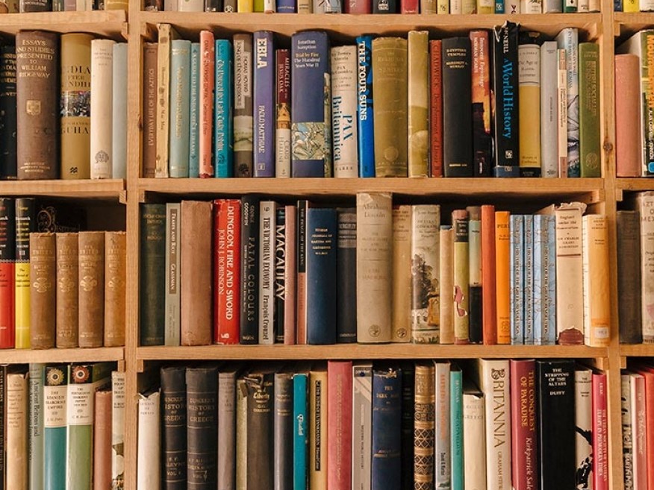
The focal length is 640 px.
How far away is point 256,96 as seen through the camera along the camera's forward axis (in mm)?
1235

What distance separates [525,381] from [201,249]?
2.13 feet

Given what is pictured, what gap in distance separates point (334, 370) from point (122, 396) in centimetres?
40

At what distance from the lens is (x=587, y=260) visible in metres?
1.13

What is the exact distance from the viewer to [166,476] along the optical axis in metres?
1.22

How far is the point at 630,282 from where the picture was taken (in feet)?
3.74

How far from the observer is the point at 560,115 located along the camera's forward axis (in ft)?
3.87

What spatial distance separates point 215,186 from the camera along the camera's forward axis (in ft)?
3.97

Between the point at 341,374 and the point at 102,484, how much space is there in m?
0.49

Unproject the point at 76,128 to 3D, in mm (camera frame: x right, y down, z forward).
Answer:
(-469, -220, 1256)

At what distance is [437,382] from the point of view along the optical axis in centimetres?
119

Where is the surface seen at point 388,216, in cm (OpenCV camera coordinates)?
(12, -5, 120)

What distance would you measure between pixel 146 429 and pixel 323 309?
0.39 m

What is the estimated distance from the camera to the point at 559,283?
3.77 ft

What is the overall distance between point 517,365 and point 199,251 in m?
0.63

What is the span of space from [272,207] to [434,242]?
0.31 metres

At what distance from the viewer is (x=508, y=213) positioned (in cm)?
117

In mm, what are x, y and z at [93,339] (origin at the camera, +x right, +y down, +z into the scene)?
(-429, 175, 1232)
